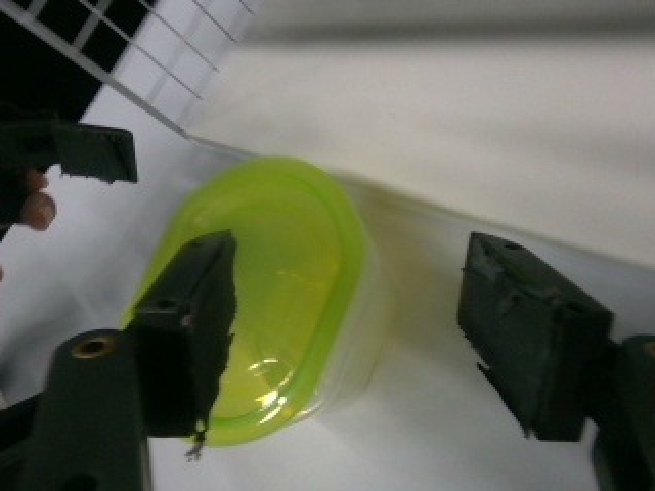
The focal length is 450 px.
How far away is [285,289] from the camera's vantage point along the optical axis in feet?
0.489

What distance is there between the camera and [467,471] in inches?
5.93

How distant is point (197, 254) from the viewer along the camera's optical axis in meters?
0.090

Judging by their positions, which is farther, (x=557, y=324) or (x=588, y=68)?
(x=588, y=68)

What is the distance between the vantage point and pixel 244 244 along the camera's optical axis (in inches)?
6.61

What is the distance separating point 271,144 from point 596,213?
0.166 metres

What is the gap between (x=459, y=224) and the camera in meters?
0.187

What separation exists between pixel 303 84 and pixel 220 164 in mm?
80

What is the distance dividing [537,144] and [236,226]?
11.7cm

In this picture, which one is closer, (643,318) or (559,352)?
(559,352)

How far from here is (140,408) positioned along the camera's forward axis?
56 millimetres

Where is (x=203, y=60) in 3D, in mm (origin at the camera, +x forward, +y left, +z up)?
(359, 102, 152)

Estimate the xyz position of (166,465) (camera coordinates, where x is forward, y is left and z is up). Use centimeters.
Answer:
(21.8, 8.1, -11.0)

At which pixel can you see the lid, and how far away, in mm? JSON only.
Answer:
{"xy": [281, 246], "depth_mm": 159}

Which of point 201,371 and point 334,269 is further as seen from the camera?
point 334,269

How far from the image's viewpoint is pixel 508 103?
0.181 metres

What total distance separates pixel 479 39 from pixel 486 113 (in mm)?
41

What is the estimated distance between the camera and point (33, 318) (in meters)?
0.348
